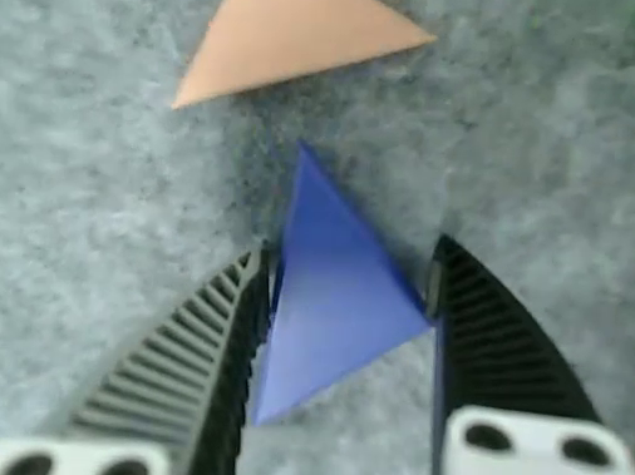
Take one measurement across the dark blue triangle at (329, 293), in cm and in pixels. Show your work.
Real size ~ 3.1 cm
Opposite edges: (276, 284), (424, 311)
Apparent size = sqrt((424 - 276)**2 + (311 - 284)**2) = 150 px
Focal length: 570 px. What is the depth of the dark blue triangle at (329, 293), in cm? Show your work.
Distance = focal length * real size / apparent size = 570 * 3.1 / 150 = 11.8 cm
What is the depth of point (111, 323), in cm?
12.8
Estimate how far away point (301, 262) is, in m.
0.114
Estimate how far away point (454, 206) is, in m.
0.120
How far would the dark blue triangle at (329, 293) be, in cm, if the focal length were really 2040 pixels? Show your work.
Distance = focal length * real size / apparent size = 2040 * 3.1 / 150 = 42.2 cm
